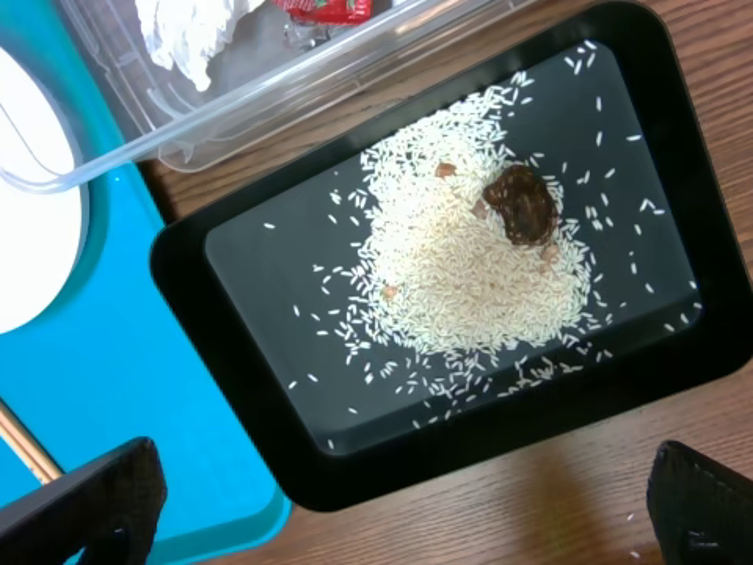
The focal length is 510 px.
**How far away from the viewer does the black tray sit (millimeters)? Just the number.**
330

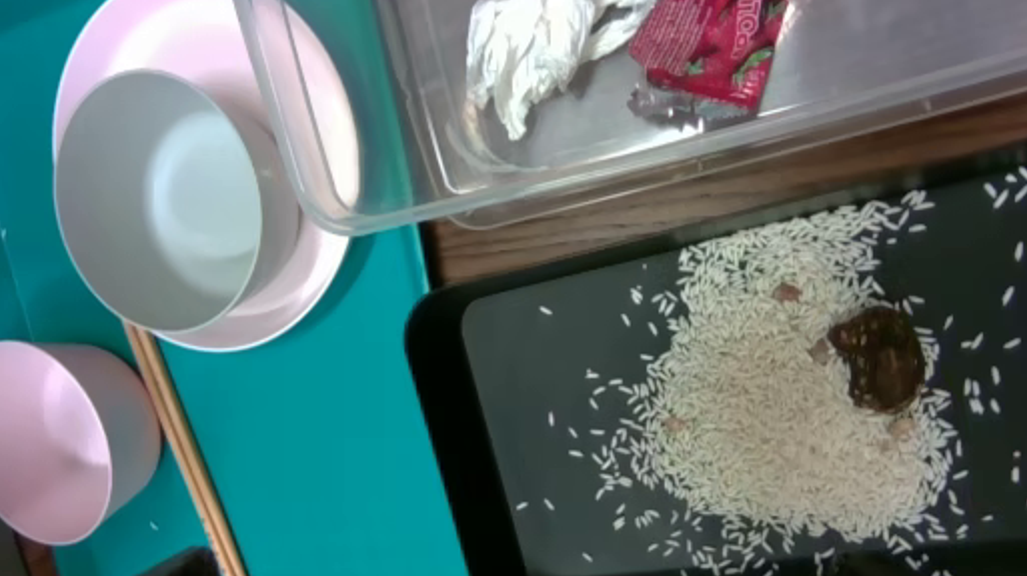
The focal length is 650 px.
**How far away from the viewer does the chopstick sit (millimeters)? Just the number.**
379

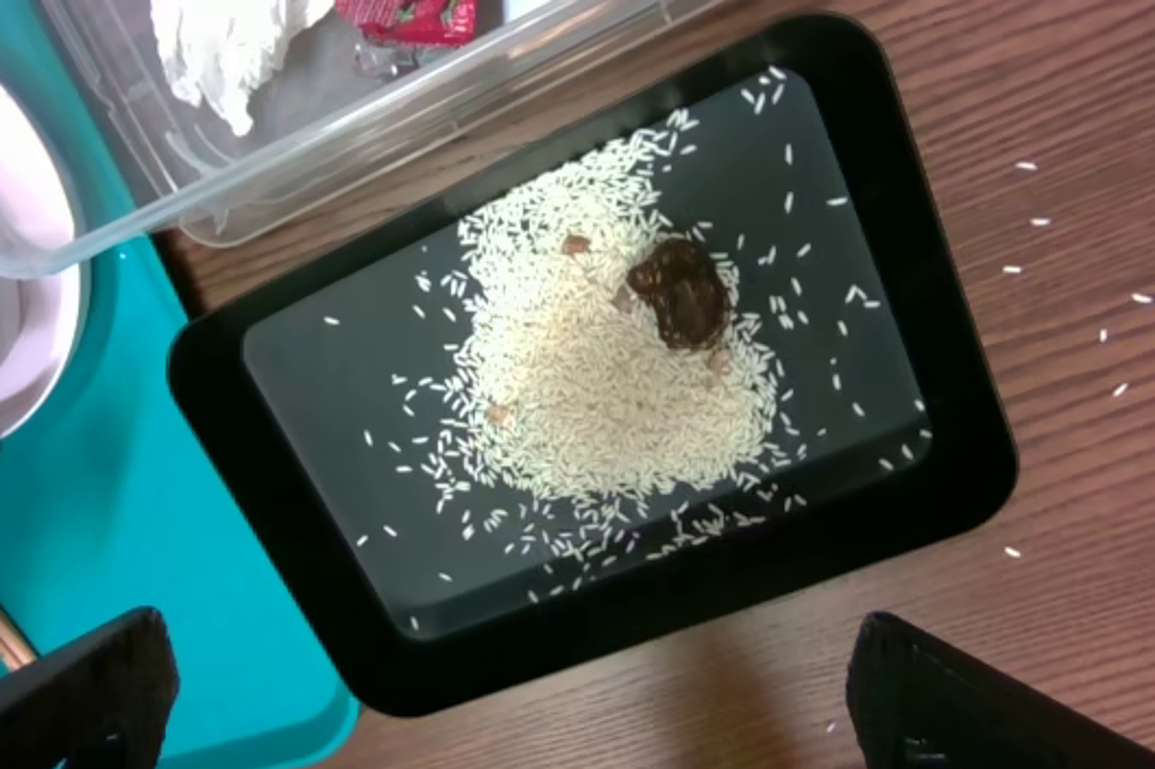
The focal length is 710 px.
**How far away from the viewer does the black tray at (280, 377) sit (millimeters)? Just the number.**
303

